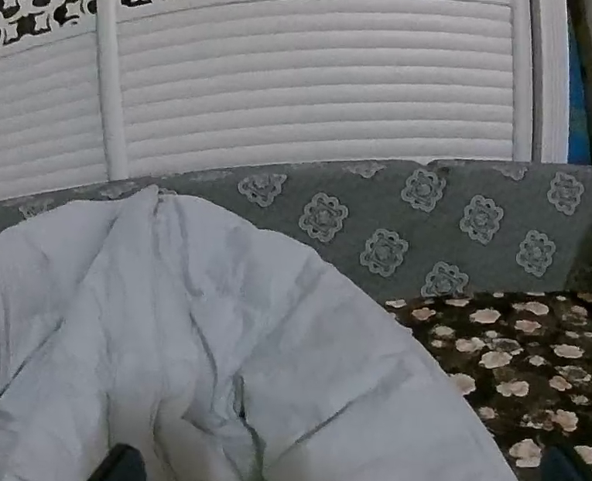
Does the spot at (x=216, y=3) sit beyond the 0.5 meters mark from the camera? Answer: Yes
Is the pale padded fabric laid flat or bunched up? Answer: Bunched up
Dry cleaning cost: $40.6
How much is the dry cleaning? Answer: $40.6
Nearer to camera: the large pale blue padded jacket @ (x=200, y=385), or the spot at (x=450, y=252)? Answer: The large pale blue padded jacket @ (x=200, y=385)
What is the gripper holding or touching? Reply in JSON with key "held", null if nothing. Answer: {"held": null}
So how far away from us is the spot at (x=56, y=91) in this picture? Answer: 1.10 meters
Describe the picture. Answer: A large pale padded fabric item lies in front of a grey fabric with flower-like motifs and a dark floral cloth, with white slatted panels behind.
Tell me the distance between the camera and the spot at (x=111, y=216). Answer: 0.61 meters
